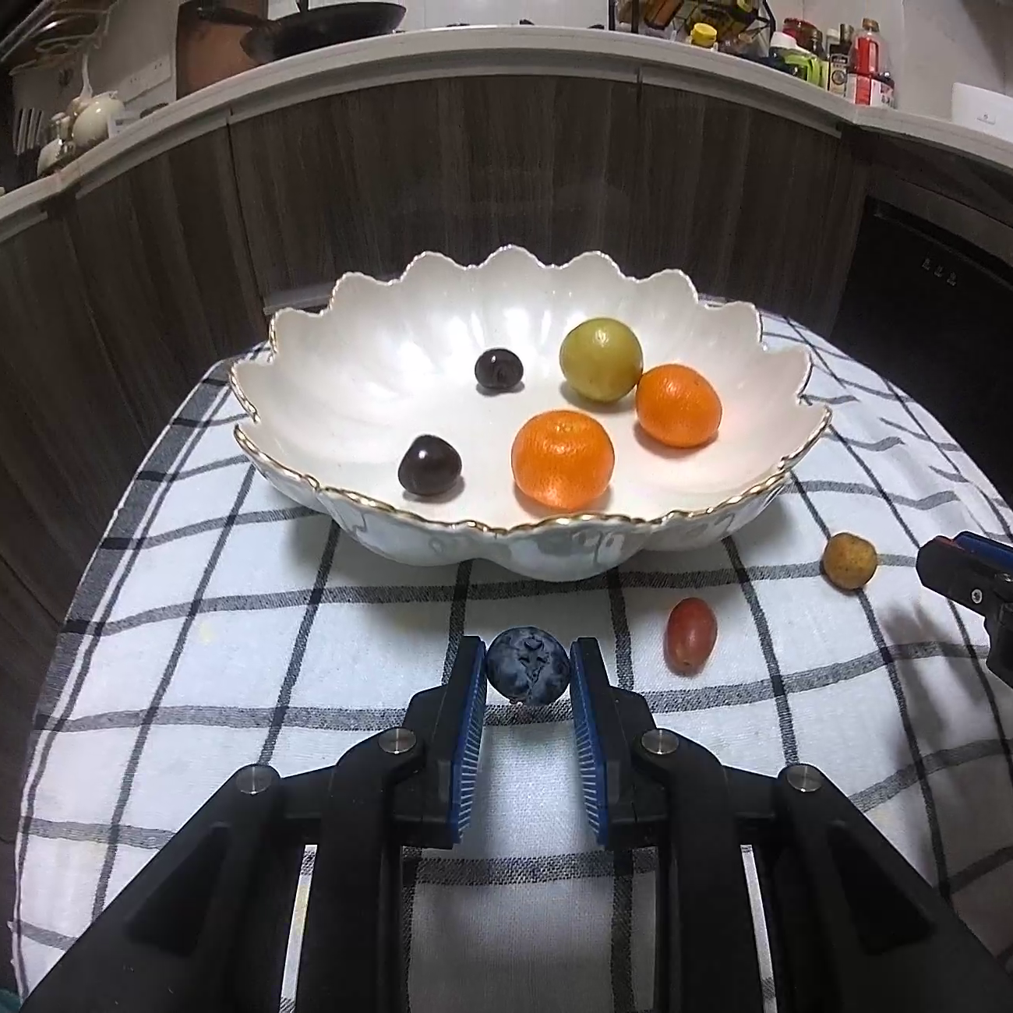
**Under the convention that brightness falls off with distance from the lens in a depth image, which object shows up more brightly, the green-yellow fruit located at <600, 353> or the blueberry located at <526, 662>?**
The blueberry

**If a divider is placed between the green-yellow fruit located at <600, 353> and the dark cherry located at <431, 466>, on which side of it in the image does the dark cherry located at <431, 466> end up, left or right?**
Left

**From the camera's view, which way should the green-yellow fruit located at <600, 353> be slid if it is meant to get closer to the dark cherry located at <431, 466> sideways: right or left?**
Left

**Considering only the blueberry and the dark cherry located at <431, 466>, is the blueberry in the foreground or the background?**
The foreground

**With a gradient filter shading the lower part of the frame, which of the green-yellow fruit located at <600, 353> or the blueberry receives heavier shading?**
The blueberry

